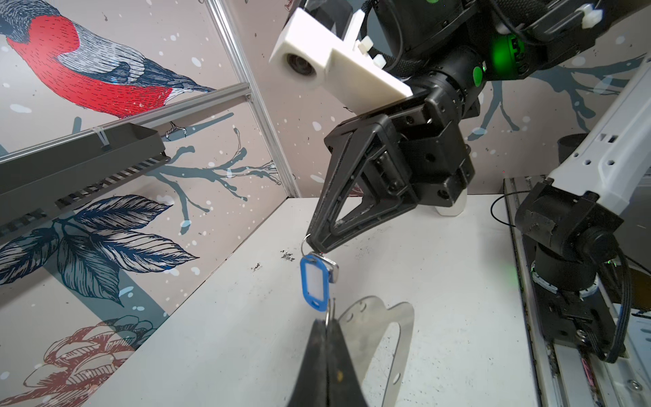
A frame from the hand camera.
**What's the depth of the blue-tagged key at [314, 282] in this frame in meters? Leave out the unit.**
0.147

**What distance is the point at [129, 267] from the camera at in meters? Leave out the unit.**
0.555

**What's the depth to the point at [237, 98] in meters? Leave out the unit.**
0.796

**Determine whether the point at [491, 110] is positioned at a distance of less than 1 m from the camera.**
yes

